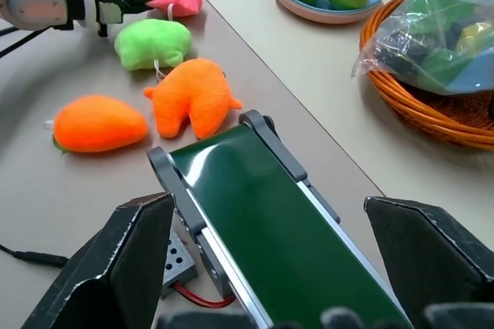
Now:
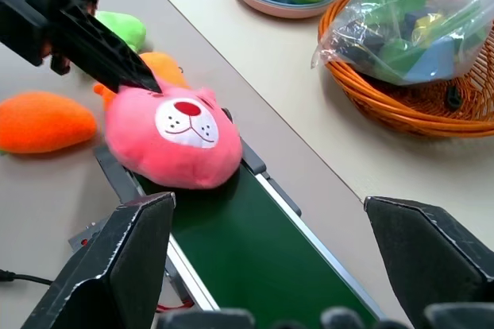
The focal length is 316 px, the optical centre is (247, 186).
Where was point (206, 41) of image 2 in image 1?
[248, 47]
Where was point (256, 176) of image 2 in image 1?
[298, 183]
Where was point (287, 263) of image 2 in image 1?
[325, 267]
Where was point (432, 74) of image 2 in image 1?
[477, 85]
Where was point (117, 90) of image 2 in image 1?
moved
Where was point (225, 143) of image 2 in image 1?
moved
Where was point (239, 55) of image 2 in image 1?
[280, 61]
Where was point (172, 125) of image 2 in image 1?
moved
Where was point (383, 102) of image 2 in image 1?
[423, 112]
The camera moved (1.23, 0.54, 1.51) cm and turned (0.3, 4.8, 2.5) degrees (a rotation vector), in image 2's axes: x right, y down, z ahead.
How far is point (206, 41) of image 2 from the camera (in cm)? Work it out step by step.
In image 1: (248, 47)
Lens distortion: small
With the camera's turn undone = (248, 47) rotated by (-0.3, -4.8, -2.5) degrees = (215, 49)
Disparity in x = 215 - 206 = 9 px, too small to triangulate
Estimated depth ≈ 45.8 cm
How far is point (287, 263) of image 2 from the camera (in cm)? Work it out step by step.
In image 1: (325, 267)
Lens distortion: small
With the camera's turn undone = (325, 267) rotated by (-0.3, -4.8, -2.5) degrees = (301, 264)
Disparity in x = 301 - 287 = 14 px
Pixels from centre = 301 - 247 = 54 px
Depth = (focal length · move right - pixels from centre · move ahead) / disparity = (316 · 1.23 - 54 · 1.51) / 14 = (388.68 - 81.54) / 14 = 307.14 / 14 = 21.9 cm
